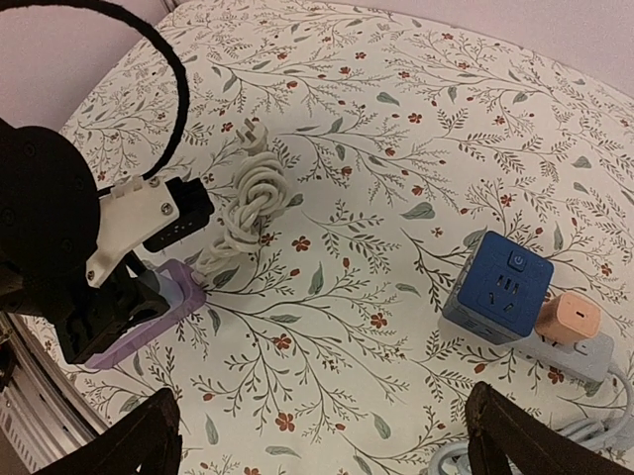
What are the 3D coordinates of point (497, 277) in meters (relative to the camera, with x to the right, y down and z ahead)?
(0.120, 0.028, 0.204)

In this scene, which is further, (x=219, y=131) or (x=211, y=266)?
(x=219, y=131)

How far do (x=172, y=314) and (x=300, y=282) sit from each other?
127mm

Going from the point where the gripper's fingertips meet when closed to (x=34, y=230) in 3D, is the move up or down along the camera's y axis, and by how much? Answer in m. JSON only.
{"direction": "up", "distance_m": 0.055}

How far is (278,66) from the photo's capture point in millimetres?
446

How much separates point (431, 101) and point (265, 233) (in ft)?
0.83

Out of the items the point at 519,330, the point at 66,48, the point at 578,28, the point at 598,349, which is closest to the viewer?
the point at 519,330

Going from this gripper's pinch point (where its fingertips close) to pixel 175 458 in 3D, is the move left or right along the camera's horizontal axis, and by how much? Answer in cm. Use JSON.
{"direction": "left", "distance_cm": 4.6}

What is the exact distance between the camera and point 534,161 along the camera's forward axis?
0.33 meters

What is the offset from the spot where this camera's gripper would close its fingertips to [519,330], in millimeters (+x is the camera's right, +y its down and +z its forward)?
(130, 9, 94)

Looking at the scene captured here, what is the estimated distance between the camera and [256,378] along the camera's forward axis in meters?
0.28

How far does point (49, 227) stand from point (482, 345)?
12.27 inches

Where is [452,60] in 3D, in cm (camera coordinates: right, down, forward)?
(18.7, -24.4, 40.5)

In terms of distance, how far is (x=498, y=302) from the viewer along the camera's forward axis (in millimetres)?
197

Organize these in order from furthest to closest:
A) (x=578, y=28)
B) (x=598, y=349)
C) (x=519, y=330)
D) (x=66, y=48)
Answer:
(x=66, y=48) → (x=578, y=28) → (x=598, y=349) → (x=519, y=330)

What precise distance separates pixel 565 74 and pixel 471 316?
1.409 ft

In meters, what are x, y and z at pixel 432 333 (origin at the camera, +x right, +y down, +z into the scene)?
(0.100, 0.086, 0.277)

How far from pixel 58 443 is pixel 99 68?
70.5 cm

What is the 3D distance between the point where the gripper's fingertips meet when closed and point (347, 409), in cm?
19.6

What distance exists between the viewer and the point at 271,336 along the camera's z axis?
29.8cm

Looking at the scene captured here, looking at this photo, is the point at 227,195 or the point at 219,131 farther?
the point at 219,131

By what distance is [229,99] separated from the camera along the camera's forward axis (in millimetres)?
434

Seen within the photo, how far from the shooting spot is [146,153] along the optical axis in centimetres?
42.1

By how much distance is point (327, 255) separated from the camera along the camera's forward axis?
0.32 m

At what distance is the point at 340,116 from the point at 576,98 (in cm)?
34.2

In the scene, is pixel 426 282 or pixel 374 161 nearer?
pixel 426 282

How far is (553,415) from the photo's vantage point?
0.23 metres
